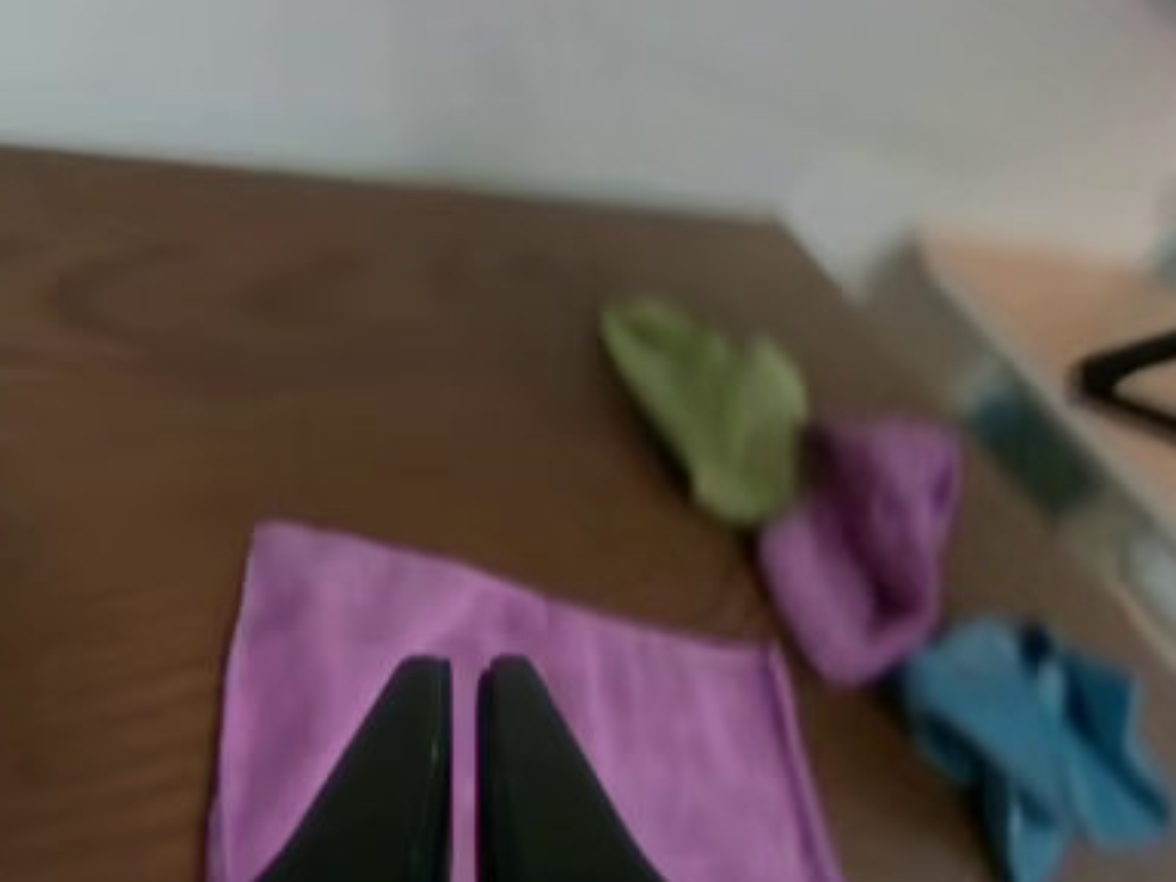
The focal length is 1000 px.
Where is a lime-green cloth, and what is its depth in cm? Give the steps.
Pixel: (718, 390)
Edges: (667, 303), (785, 503)
Size in the image = sqrt((785 - 667)^2 + (503 - 303)^2) = 232 px
Actual size: about 15.4 cm
Depth = focal length * actual size / size in the image = 1000 * 15.4 / 232 = 66.4 cm
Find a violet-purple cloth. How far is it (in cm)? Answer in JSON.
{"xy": [672, 699], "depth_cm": 46.0}
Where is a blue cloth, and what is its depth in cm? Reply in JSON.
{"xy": [1018, 705], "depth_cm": 50.6}
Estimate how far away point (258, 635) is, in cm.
36.7
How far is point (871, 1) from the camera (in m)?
0.807
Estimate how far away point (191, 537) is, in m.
0.383
